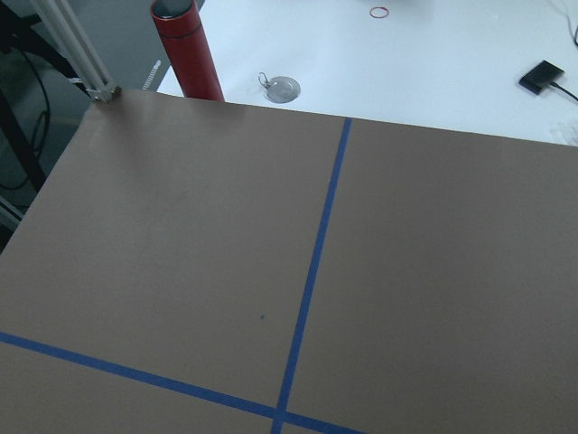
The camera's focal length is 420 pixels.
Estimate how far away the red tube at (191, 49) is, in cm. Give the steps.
Real size: about 6.1 cm
Edge pixels: (168, 56), (207, 45)
Size in the image = sqrt((207 - 168)^2 + (56 - 45)^2) = 41 px
Depth = focal length * real size / size in the image = 420 * 6.1 / 41 = 62.5 cm
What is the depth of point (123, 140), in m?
0.617
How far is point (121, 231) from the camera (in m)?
0.542
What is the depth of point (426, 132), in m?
0.577
